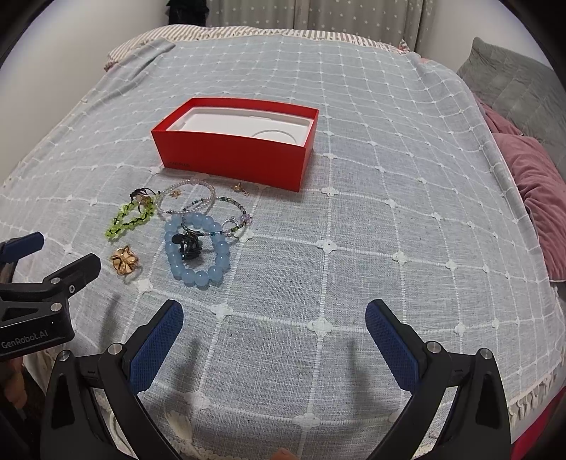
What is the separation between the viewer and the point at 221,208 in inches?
8.30

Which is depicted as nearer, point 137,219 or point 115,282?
point 115,282

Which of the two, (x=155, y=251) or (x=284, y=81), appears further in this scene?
(x=284, y=81)

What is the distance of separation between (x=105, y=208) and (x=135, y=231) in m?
0.071

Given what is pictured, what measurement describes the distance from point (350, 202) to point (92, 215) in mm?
307

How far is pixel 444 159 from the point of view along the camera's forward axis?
31.3cm

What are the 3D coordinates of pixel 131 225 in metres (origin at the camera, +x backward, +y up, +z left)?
(-0.189, 0.014, 0.150)

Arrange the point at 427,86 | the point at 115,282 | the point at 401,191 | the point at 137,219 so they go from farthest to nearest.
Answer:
the point at 427,86
the point at 401,191
the point at 137,219
the point at 115,282

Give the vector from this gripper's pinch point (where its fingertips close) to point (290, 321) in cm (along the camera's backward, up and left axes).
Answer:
(-2.1, -2.4, -0.9)

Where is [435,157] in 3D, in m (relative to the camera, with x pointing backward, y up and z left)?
(-0.310, 0.154, -0.303)

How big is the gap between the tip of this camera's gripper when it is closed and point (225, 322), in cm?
5.0

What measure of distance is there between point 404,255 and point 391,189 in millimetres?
99

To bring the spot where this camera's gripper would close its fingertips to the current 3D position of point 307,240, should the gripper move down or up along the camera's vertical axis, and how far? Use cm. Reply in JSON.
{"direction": "up", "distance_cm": 3.5}

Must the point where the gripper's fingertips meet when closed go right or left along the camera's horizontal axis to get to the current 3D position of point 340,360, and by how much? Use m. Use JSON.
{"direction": "right", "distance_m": 0.045}

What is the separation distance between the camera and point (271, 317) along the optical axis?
152 millimetres

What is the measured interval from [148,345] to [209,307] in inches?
3.36

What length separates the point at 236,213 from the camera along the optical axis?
208mm

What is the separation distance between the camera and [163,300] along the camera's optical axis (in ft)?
0.501

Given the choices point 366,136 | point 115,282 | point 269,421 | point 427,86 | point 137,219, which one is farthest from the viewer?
point 427,86

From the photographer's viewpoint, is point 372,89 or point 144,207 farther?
point 372,89

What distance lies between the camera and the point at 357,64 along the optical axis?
0.532 m

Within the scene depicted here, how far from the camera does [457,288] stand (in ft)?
0.541

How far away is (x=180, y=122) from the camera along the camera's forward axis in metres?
0.238

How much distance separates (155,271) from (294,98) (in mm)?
429

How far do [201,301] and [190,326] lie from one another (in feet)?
0.073

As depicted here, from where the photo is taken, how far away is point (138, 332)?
2.87 inches

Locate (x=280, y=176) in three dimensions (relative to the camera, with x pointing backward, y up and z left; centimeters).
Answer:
(-21.8, 6.4, -0.4)
